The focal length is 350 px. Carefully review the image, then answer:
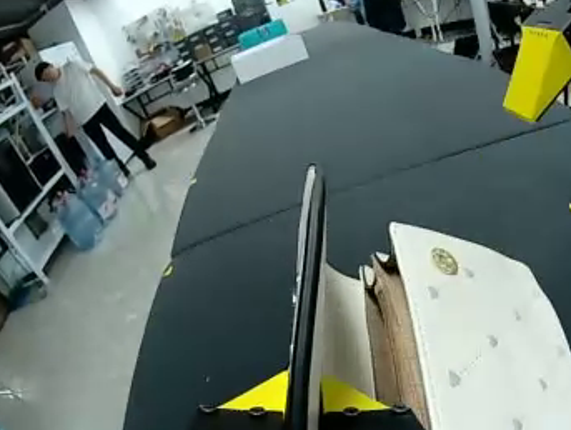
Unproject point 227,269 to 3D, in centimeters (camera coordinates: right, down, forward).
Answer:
(-7.2, 6.6, 42.7)

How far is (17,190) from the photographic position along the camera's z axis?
2.688m

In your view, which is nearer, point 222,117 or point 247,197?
point 247,197

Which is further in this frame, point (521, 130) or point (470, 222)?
point (521, 130)

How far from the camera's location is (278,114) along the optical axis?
0.851 meters

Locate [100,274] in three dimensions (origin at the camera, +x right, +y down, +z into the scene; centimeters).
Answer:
(-142.0, 41.9, 241.0)

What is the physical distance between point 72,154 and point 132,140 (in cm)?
81.4

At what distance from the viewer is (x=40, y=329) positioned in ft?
7.025

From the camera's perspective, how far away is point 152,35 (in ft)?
16.564

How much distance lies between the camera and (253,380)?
11.17 inches

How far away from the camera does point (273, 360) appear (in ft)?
0.964

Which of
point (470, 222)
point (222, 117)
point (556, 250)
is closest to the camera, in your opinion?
point (556, 250)

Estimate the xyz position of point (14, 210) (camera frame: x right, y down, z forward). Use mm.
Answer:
(-2487, -113, 2530)

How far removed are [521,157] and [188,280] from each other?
0.464 metres

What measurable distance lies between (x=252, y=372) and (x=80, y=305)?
95.27 inches

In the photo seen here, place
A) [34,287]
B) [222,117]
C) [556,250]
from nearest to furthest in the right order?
1. [556,250]
2. [222,117]
3. [34,287]

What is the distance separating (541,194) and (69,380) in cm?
216.6

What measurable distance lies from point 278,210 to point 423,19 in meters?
5.507

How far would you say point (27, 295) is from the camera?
2.656 m

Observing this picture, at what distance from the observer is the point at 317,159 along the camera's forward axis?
1.874 feet

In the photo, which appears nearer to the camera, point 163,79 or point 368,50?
point 368,50

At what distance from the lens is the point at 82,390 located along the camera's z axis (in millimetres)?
1457

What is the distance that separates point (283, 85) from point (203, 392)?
0.993 meters
